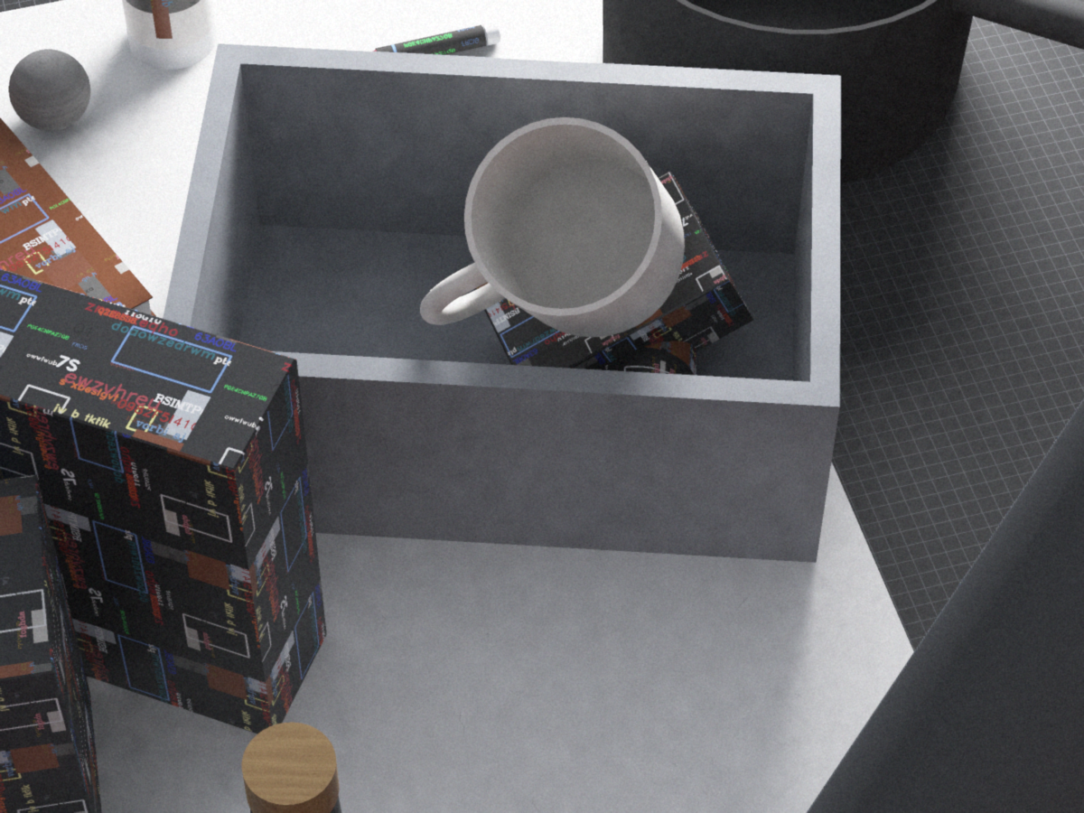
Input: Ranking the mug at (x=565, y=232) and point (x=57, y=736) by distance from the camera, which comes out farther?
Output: The mug at (x=565, y=232).
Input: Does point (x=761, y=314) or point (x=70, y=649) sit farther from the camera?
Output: Point (x=761, y=314).
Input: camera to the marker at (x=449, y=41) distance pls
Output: 1.46 meters.
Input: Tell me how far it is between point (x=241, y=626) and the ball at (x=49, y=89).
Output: 0.39 meters.
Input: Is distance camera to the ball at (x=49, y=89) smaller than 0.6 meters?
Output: No.
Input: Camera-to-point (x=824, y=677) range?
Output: 1.23 meters.
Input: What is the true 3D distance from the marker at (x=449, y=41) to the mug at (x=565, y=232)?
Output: 0.24 meters.
